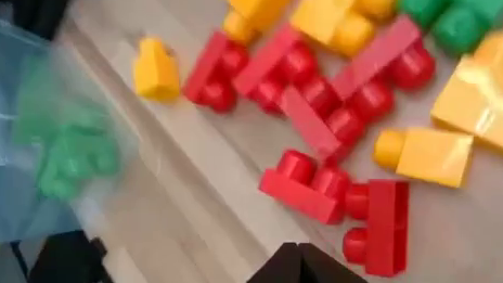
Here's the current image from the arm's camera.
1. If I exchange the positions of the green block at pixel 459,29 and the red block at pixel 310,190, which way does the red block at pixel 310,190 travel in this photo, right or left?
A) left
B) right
B
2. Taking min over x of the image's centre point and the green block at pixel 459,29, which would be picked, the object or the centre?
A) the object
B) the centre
B
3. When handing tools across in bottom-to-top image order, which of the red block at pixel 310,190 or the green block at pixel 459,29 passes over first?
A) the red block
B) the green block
A
